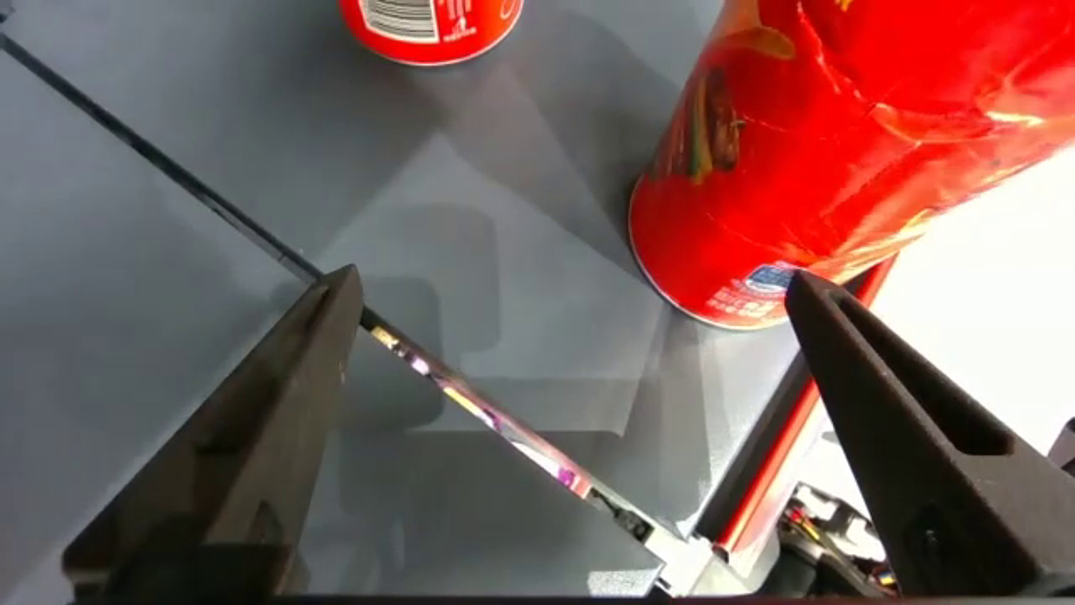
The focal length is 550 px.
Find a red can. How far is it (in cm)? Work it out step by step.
Location: (424, 32)
Opposite edges: (355, 32), (508, 32)
Span in the image = 508 - 355 = 153 px
Physical span ~ 5.0 cm
Depth = focal length * physical span / span in the image = 550 * 5.0 / 153 = 18.0 cm
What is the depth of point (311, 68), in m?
0.18
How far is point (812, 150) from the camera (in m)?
0.09
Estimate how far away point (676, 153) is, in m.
0.13
